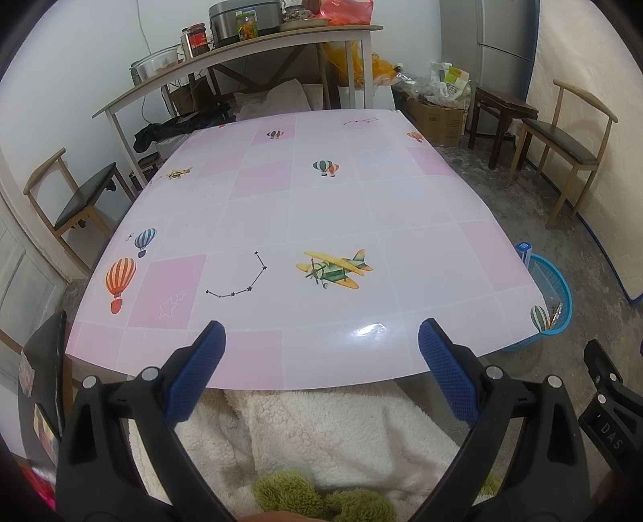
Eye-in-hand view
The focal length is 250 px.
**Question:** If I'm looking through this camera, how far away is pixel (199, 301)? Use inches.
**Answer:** 9 inches.

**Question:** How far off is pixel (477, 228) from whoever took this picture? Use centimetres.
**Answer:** 25 centimetres.

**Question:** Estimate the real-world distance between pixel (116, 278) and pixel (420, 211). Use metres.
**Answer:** 0.43 metres.

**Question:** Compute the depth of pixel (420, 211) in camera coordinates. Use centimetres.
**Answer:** 28 centimetres.

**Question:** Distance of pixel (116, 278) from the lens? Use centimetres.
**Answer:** 27 centimetres.

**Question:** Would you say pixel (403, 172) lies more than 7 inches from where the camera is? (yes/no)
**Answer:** Yes.

